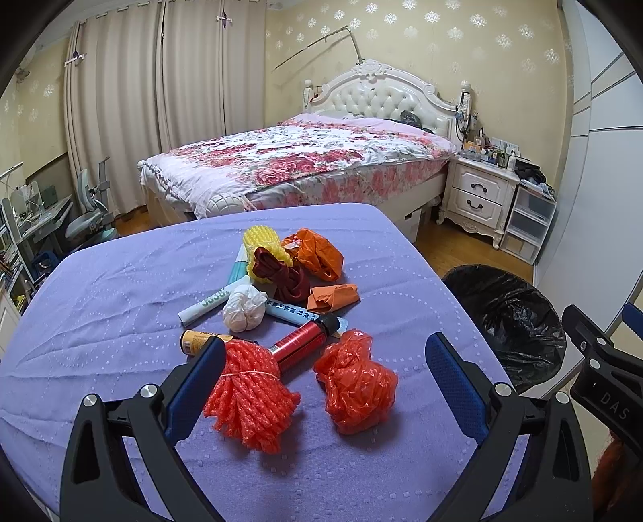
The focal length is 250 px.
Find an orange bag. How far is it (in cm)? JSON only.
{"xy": [360, 388], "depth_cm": 13.5}
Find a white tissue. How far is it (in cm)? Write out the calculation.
Location: (244, 310)
Edge pixels: (227, 300), (262, 318)
Span in pixels = sqrt((262 - 227)^2 + (318 - 300)^2) = 39 px
Actual span: about 3.5 cm
Depth = focal length * actual span / span in pixels = 250 * 3.5 / 39 = 22.4 cm
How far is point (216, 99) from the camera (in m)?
2.13
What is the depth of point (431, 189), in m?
1.46
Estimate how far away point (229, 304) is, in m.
0.21
